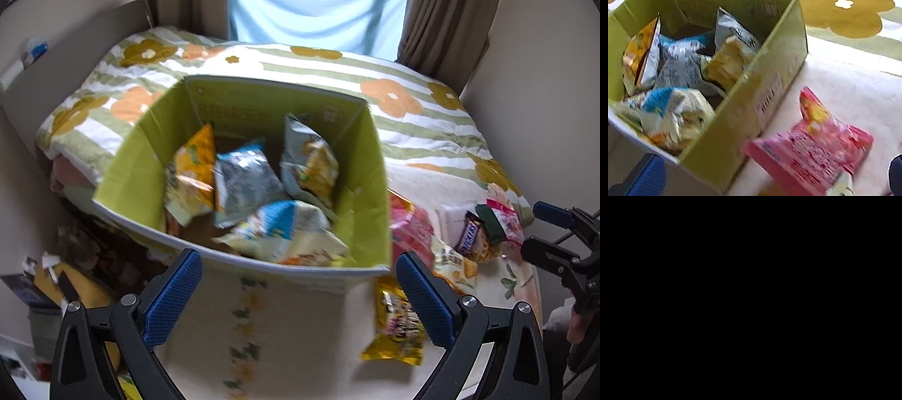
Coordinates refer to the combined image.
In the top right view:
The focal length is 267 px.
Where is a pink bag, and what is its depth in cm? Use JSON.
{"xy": [810, 154], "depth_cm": 26.5}
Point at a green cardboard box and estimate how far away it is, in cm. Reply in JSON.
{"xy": [706, 132], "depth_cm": 22.7}
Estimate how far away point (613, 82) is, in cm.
41.0
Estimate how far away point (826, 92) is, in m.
0.373
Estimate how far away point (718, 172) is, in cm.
27.3
